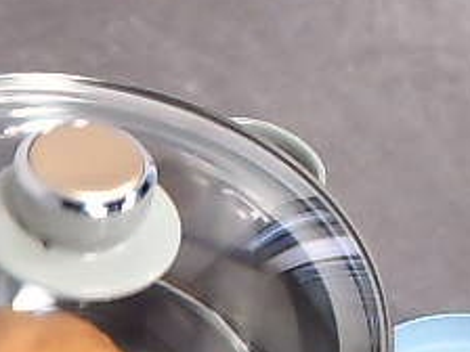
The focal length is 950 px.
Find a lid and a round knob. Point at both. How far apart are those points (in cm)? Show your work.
Lid: at (118, 216), depth ~ 31.1 cm
Round knob: at (80, 189), depth ~ 30.7 cm
Gap across the image ~ 1.5 cm
Depth gap = 31.1 - 30.7 = 0.4 cm
Straight-line distance = sqrt(gap across the image**2 + depth gap**2) = sqrt(1.5**2 + 0.4**2) = 1.6 cm
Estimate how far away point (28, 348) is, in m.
0.375
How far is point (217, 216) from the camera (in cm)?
43.7
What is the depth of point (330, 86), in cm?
71.3
